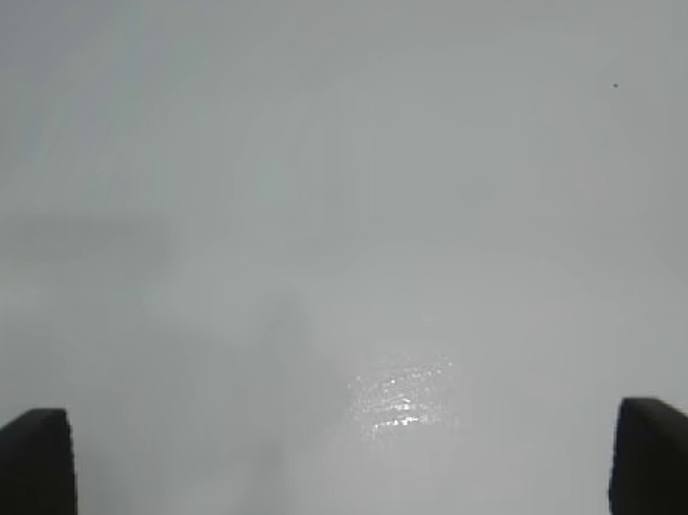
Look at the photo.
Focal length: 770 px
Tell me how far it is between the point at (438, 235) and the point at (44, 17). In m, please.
0.347 metres
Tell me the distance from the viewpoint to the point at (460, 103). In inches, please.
20.9 inches
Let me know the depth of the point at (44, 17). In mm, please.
579 millimetres
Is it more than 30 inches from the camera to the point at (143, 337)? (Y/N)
N
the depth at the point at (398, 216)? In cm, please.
46.9 centimetres
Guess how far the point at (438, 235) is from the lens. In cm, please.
46.2 centimetres
